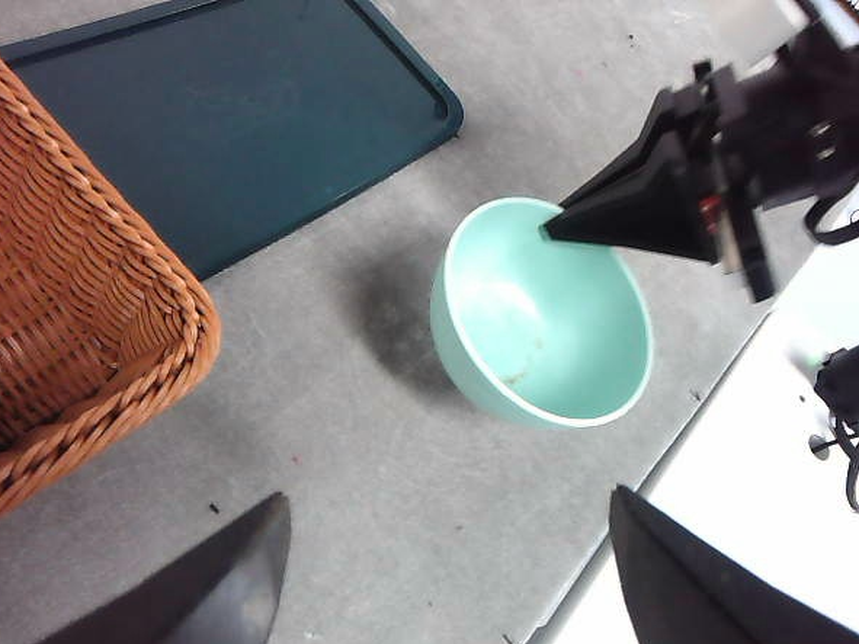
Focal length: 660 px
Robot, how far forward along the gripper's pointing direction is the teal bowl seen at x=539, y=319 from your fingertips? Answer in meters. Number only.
0.266

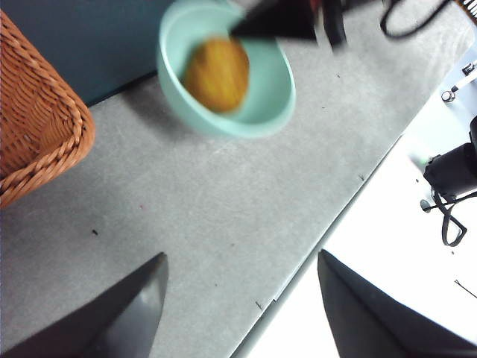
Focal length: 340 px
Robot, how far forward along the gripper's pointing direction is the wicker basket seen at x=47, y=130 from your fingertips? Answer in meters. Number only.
0.152

